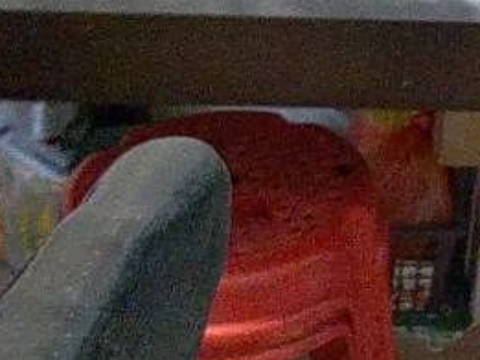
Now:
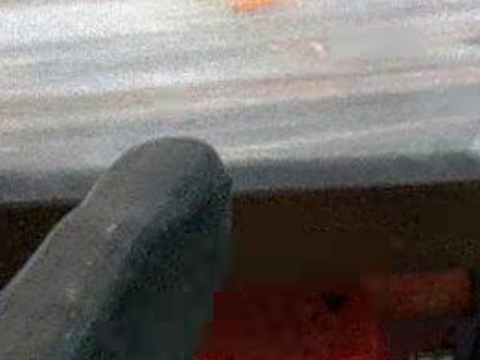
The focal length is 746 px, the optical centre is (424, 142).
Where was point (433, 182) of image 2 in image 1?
[436, 21]
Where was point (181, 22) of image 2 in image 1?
out of view
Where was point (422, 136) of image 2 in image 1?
out of view
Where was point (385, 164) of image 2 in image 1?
[404, 4]
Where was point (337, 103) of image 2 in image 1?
out of view
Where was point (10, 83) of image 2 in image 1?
out of view
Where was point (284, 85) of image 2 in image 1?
out of view
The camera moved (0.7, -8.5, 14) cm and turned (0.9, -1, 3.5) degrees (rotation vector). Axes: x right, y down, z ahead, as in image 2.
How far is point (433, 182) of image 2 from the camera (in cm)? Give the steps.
In image 1: (436, 21)
Lens distortion: small
With the camera's turn undone = (436, 21) rotated by (-0.9, 1, -3.5) degrees = (442, 32)
Shift in y = 32 − 182 = -150 px
Pixels from centre = 32 − 142 = -110 px
Depth = (focal length × move down − pixels from centre × move ahead) / shift = (746 × (-8.5) − (-110) × 14) / (-150) = (-6341 − (-1540)) / (-150) = -4801 / (-150) = 32.0 cm
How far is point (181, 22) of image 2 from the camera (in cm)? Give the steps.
In image 1: out of view, so can't triangulate
Depth by eye ≈ 44.9 cm
